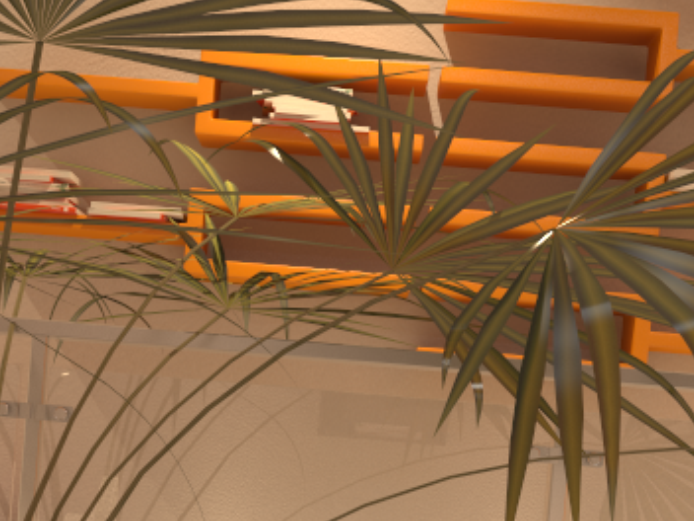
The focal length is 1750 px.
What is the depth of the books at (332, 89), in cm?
455.1
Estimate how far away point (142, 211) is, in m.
4.551
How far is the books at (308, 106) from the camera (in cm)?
453.9
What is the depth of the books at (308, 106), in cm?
453.8
